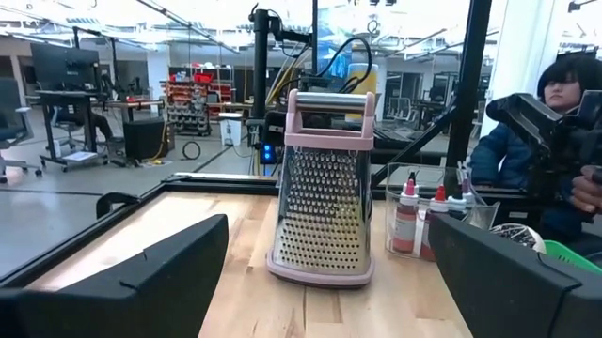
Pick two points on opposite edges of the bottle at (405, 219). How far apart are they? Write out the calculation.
True size ≈ 12.0 cm
Edges: (402, 251), (411, 180)
Size in the image = √((411 - 402)² + (251 - 180)²) = 72 px
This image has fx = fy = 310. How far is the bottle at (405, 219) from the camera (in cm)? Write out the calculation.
Distance from the camera = focal length · true size / size in the image = 310 · 12.0 / 72 = 51.7 cm
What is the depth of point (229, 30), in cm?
473.4
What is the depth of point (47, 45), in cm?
348.2
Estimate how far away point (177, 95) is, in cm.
502.1
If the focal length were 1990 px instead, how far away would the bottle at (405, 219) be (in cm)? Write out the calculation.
Distance from the camera = focal length · true size / size in the image = 1990 · 12.0 / 72 = 331.7 cm
